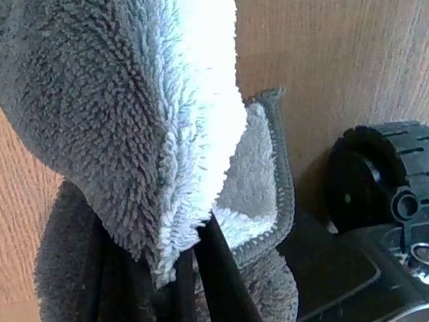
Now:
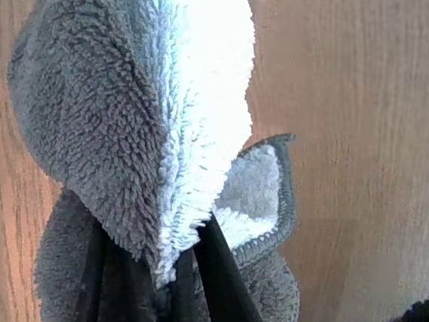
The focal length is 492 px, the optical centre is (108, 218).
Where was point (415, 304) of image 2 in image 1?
[347, 131]
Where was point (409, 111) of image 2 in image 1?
out of view
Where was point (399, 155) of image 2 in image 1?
out of view
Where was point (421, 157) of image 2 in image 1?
out of view
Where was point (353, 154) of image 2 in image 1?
out of view
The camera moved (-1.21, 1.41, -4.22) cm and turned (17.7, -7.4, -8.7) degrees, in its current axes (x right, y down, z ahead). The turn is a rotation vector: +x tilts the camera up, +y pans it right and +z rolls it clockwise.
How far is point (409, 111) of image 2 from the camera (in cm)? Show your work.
Same point in image 1: out of view, so can't triangulate
Depth by eye ≈ 43.8 cm
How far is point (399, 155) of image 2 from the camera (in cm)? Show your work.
Same point in image 1: out of view, so can't triangulate
Depth by eye ≈ 45.4 cm
